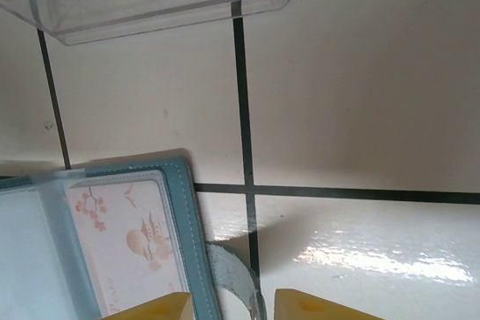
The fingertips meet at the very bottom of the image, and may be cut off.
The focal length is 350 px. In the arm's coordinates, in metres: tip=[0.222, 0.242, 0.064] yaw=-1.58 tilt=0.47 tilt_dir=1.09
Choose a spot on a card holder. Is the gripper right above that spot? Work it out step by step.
Card holder: at (38, 261)
Going straight down, the gripper lands at: (286, 236)
Offset right in the picture ≈ -0.130 m
Offset up in the picture ≈ -0.029 m
Picture right, in the arm's axes = (cos(yaw), sin(yaw)) = (cos(-1.58), sin(-1.58)) = (-0.009, -1.000)
Picture up, in the arm's axes = (-sin(yaw), cos(yaw)) = (1.000, -0.009)
Move = offset right * picture right + offset up * picture up = -0.130 * (-0.009, -1.000) + (-0.029) * (1.000, -0.009) = (-0.028, 0.130) m
New position = tip + move = (0.222, 0.242) + (-0.028, 0.130) = (0.194, 0.372) m
Distance to move = sqrt((-0.028)^2 + 0.130^2) = 0.133 m
Lined up (within 0.02 m)? 0.133 >= 0.02, so no
